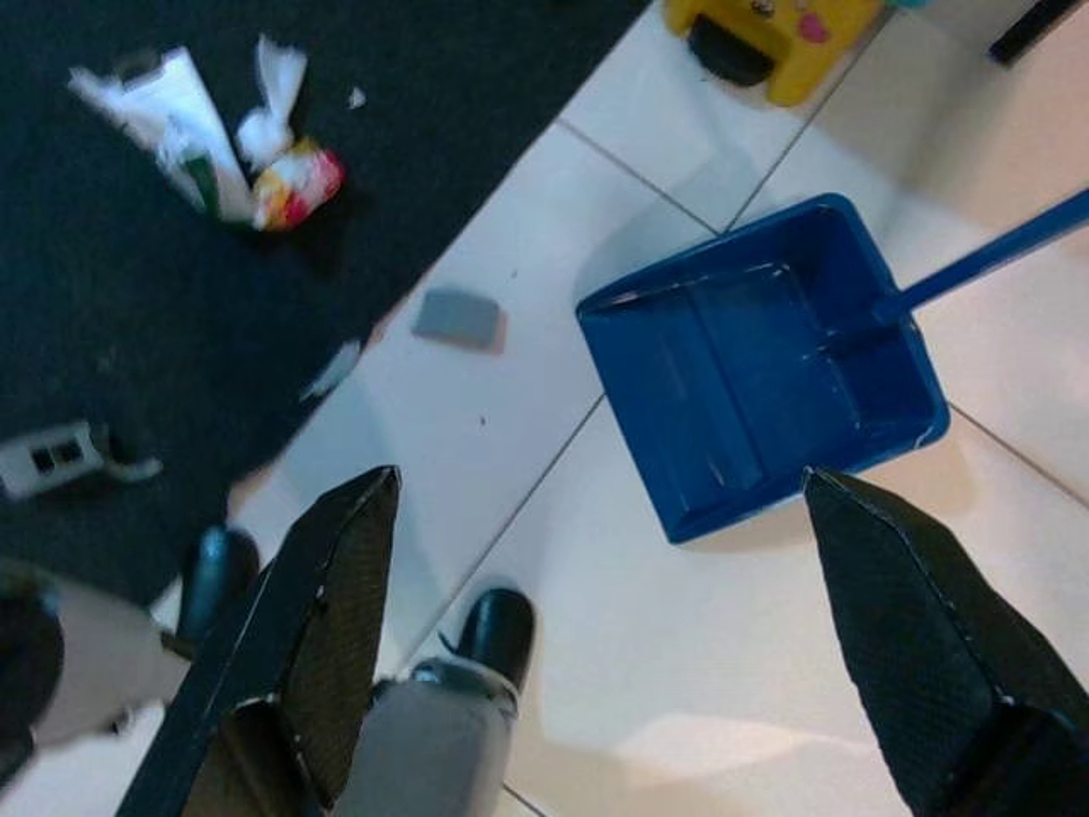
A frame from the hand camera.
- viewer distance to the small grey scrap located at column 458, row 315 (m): 0.730
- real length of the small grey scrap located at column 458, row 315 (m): 0.091
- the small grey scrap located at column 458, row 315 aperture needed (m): 0.060
